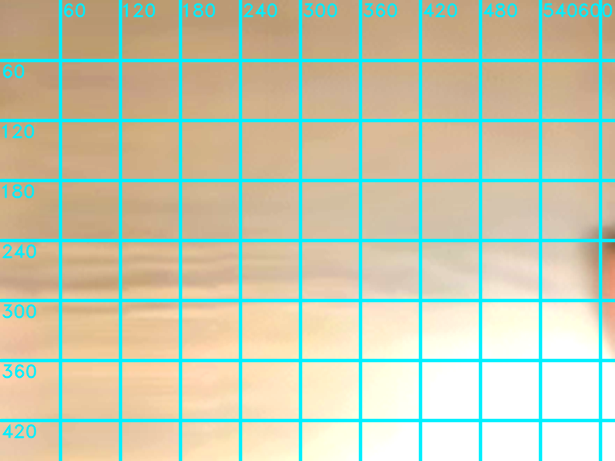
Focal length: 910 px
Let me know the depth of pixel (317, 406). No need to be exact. around 38 cm
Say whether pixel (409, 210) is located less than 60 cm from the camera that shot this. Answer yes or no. yes
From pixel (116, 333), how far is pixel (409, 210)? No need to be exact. around 13 cm
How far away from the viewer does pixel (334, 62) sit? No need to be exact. around 37 cm
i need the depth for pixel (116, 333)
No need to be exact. around 37 cm
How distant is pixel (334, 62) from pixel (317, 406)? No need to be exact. around 14 cm
